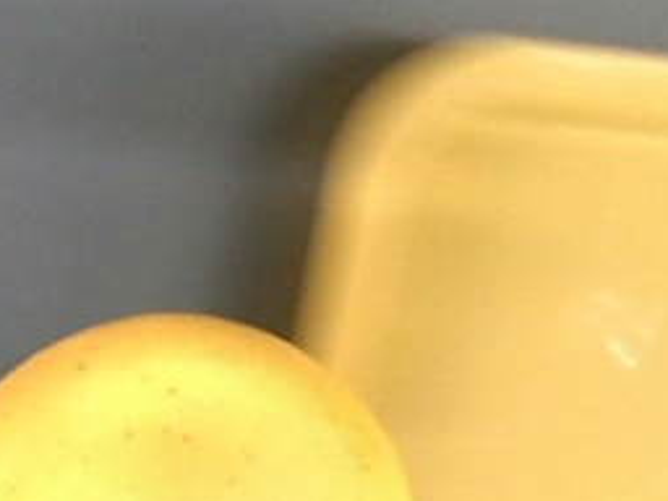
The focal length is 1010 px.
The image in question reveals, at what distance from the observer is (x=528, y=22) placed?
268 millimetres

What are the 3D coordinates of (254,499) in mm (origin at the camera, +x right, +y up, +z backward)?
(-8, -25, -100)

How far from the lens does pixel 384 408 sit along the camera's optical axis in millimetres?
295

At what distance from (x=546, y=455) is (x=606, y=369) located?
0.105 feet

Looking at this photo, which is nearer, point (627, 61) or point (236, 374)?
point (236, 374)

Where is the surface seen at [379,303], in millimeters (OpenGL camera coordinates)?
(12, -15, -281)

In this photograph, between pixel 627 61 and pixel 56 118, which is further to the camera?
pixel 627 61

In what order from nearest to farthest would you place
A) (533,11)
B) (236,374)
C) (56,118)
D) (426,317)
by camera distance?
(236,374) < (56,118) < (533,11) < (426,317)

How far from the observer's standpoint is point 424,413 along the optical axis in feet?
0.983

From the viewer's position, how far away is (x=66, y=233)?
10.08 inches

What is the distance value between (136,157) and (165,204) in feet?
0.048

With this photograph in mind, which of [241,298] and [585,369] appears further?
[585,369]

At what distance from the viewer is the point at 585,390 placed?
0.313 metres

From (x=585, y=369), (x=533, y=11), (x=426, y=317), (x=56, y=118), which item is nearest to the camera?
(x=56, y=118)

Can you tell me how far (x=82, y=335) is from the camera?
0.115 meters

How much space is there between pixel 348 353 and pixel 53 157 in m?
0.097

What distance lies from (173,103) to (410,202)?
0.067 m

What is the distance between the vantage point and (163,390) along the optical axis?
10.6 centimetres

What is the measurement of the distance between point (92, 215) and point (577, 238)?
134mm

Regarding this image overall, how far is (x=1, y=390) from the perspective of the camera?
0.110 meters

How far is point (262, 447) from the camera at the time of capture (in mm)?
104

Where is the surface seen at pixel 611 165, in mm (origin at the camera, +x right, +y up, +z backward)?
(73, 22, -288)

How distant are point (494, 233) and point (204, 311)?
3.21 inches
